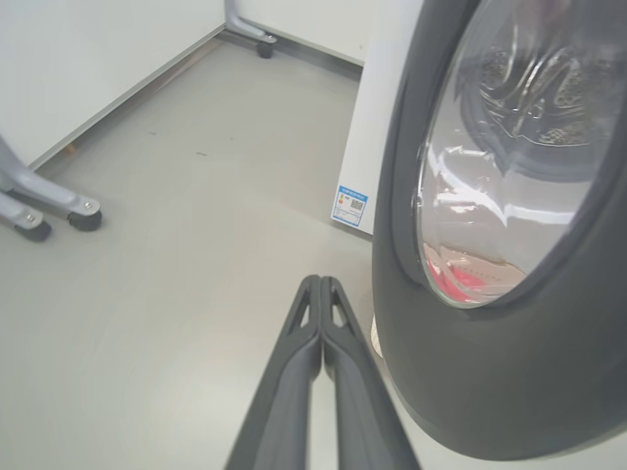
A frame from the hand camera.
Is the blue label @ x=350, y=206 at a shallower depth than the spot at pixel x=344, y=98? Yes.
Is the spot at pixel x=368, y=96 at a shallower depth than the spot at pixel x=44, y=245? Yes.
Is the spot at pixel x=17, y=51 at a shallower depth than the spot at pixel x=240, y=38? Yes.
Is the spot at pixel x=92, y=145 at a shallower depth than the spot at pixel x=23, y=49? No.
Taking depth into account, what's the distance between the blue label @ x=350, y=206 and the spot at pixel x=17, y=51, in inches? 28.2 inches.
